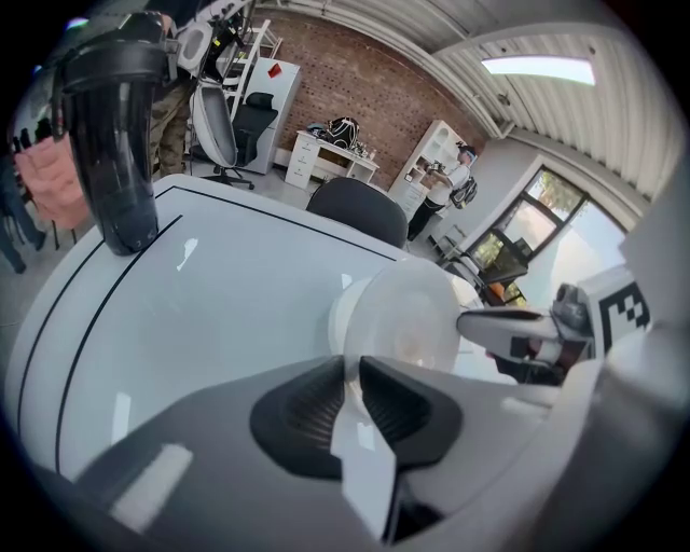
**Question:** How far apart are point (x=384, y=154) and the held plate at (x=405, y=318) in real space, point to point (cm)? Number only.
**Answer:** 306.6

**Question:** Tell me: the held plate at (x=405, y=318) or point (x=314, y=246), which is nearer the camera?
**Answer:** held plate at (x=405, y=318)

**Question:** whats closer to the camera point (x=243, y=183) or point (x=384, y=154)
**Answer:** point (x=243, y=183)

